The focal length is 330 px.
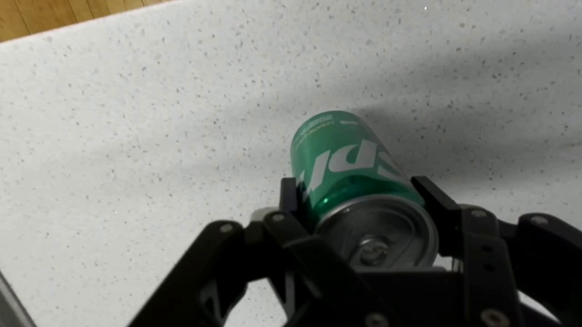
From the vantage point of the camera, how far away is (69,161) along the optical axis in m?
0.288

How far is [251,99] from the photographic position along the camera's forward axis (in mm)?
257

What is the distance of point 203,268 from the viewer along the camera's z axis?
96 millimetres

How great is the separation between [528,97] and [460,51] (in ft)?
0.207

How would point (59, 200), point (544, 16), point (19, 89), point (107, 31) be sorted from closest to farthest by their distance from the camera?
point (544, 16), point (107, 31), point (19, 89), point (59, 200)

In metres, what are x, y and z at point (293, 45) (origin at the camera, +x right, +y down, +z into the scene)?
(0.000, -0.083, 0.240)

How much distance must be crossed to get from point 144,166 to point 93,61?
0.091 m

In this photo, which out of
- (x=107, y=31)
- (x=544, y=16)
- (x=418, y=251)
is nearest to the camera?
(x=418, y=251)

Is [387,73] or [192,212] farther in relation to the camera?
[192,212]

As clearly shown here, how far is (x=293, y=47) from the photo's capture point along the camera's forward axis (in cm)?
24.1

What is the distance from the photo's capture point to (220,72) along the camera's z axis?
0.823 ft

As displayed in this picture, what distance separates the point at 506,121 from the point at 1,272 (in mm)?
493

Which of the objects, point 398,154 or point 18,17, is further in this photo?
point 18,17

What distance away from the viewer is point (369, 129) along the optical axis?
192 millimetres

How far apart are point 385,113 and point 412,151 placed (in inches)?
1.55

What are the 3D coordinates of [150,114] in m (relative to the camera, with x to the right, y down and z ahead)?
(-0.116, -0.036, 0.267)

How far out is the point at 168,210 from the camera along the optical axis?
301 millimetres

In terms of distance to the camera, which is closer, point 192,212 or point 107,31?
point 107,31

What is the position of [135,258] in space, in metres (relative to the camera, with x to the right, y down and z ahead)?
(-0.155, 0.097, 0.324)

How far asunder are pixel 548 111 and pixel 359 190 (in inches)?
8.01

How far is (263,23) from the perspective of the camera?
23.6cm

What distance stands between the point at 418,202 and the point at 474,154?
0.159 metres

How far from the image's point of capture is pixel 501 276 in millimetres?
81
